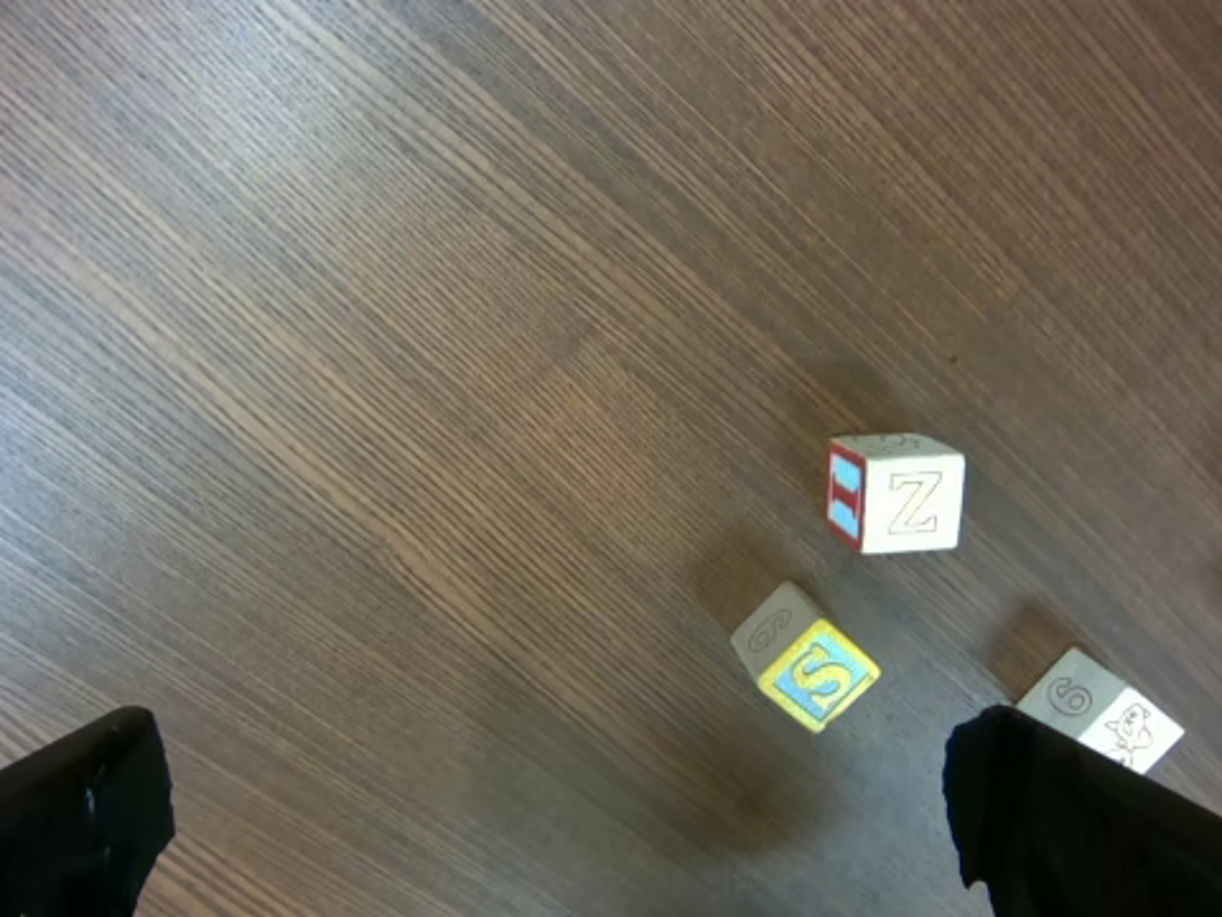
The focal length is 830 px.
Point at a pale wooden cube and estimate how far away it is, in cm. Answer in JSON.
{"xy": [894, 492], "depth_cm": 24.3}
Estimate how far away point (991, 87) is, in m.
0.248
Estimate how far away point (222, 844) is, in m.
0.285
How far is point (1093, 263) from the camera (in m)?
0.264
